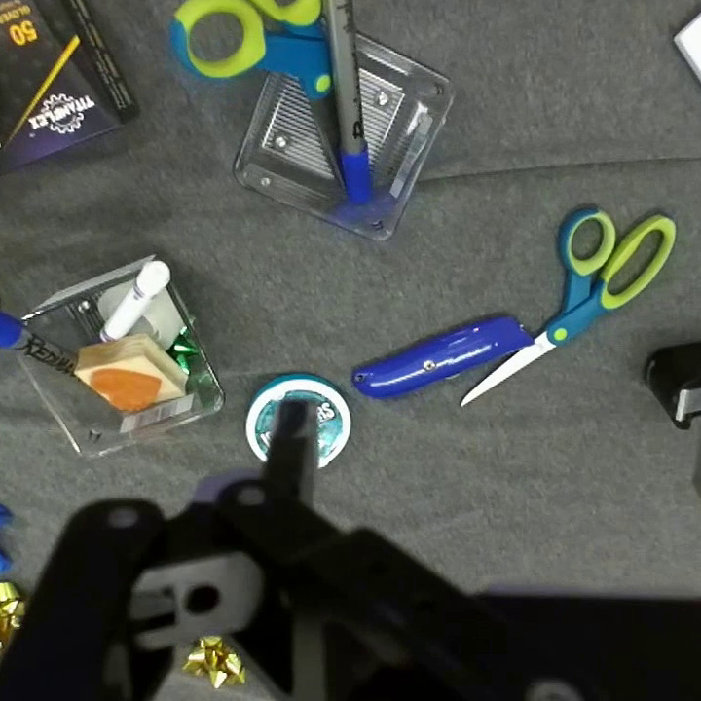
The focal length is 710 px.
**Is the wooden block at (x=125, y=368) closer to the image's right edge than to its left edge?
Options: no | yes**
no

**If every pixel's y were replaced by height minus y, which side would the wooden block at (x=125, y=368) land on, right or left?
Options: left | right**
left

